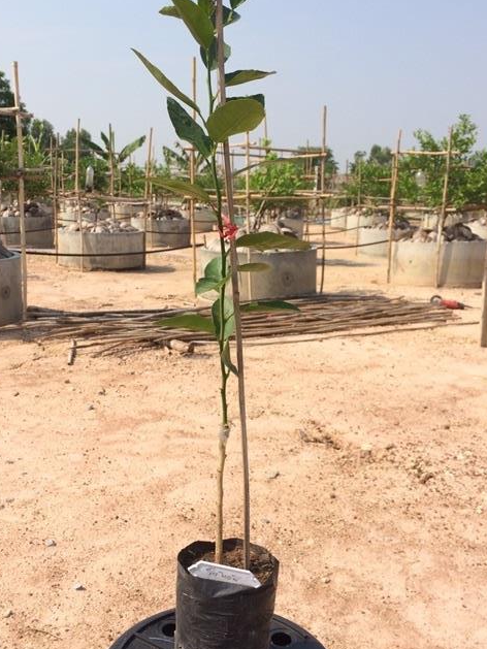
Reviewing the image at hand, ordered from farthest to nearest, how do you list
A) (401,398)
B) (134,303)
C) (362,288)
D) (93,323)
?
1. (362,288)
2. (134,303)
3. (93,323)
4. (401,398)

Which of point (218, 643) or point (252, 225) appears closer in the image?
point (218, 643)

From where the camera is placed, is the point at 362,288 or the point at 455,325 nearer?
the point at 455,325

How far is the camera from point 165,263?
56.6ft

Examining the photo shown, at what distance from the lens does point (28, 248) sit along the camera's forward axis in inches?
770

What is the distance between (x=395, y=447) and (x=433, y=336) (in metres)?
4.40

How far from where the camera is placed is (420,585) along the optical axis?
3542 millimetres

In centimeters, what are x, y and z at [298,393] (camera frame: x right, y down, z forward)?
(54, 68, 676)

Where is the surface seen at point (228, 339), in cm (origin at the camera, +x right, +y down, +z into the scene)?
(-5, 5, 209)

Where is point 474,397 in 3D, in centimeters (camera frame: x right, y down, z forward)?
(227, 72, 681)

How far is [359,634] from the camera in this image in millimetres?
3148

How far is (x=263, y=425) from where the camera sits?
19.0ft

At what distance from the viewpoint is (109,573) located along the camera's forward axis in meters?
3.52

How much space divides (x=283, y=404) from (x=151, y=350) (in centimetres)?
235

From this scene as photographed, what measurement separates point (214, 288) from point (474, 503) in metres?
3.15

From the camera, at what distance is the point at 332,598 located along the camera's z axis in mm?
3392

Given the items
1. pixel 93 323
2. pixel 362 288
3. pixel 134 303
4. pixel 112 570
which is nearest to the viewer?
pixel 112 570

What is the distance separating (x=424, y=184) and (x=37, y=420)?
10.9 metres

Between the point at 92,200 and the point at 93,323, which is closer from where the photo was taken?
the point at 93,323

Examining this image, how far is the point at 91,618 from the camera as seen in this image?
125 inches

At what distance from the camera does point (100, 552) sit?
12.2 feet

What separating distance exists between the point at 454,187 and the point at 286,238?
1284 cm

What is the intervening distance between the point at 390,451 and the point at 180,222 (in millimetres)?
15409
